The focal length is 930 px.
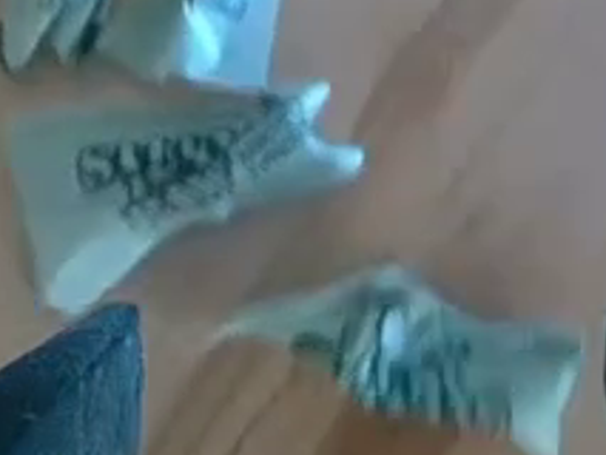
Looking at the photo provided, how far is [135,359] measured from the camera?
103 millimetres

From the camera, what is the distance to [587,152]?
152 mm

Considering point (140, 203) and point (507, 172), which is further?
point (507, 172)

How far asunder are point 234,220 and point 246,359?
21 mm

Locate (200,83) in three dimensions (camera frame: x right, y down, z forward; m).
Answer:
(-0.015, -0.021, 0.132)

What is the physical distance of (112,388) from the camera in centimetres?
9.4

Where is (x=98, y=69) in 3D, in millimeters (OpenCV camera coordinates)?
(-30, -24, 135)

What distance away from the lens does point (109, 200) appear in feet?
0.419

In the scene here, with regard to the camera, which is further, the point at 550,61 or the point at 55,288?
the point at 550,61

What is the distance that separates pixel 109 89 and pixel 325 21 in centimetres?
3.6

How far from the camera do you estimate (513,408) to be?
14.2 cm

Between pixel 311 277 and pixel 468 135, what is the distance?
0.114 ft

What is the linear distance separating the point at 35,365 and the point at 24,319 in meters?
0.045

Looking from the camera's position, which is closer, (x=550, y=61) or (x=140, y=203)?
(x=140, y=203)

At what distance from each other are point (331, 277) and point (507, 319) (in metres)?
0.029

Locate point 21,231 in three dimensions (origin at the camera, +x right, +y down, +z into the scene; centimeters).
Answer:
(-4.1, 0.1, 13.3)

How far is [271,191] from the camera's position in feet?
0.429

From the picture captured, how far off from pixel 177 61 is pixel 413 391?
0.195 ft

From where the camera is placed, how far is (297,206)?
141 millimetres

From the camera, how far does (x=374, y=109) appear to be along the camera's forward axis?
146 mm

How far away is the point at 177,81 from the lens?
0.438ft
